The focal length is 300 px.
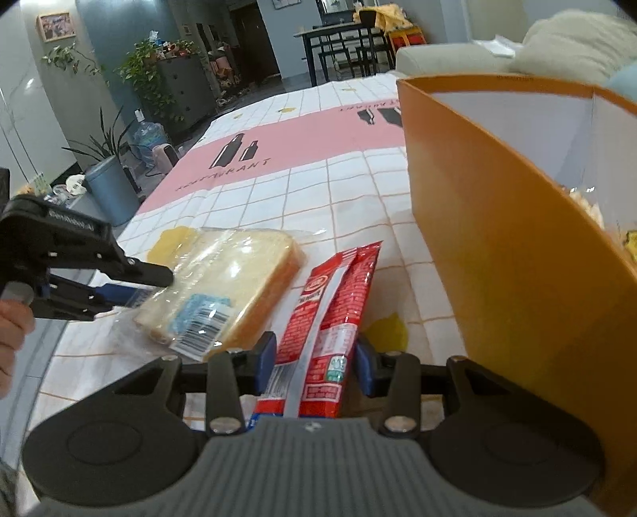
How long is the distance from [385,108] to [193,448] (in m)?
0.508

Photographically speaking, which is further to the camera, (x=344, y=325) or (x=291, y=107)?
(x=291, y=107)

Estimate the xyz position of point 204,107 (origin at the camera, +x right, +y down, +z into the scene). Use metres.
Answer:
(-1.298, -1.929, 3.018)

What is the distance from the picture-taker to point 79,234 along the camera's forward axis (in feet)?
0.422

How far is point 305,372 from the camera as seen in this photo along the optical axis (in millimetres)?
111

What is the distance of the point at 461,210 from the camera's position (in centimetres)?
10.5

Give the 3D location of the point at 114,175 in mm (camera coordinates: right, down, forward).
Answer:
(-1147, -541, 1375)

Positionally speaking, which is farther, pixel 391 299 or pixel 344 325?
pixel 391 299

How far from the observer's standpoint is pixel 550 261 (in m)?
0.055

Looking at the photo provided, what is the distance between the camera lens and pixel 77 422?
4.5 cm

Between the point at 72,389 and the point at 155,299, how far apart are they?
0.111 meters

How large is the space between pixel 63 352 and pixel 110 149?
2074 mm

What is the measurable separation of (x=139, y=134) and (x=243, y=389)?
276.5 cm

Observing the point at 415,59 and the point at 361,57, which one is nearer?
the point at 415,59

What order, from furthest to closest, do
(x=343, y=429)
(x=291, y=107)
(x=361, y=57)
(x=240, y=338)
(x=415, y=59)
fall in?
1. (x=361, y=57)
2. (x=415, y=59)
3. (x=291, y=107)
4. (x=240, y=338)
5. (x=343, y=429)

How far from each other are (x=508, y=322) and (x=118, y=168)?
74.55 inches

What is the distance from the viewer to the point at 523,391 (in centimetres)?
6.1

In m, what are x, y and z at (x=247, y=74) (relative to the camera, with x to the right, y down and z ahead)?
(-1.169, -3.434, 4.363)

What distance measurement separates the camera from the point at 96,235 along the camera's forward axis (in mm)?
140

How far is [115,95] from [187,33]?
7.161ft

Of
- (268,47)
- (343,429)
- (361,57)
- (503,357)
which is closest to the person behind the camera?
(343,429)

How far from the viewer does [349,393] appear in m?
0.116

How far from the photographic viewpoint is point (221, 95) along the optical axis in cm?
368.4
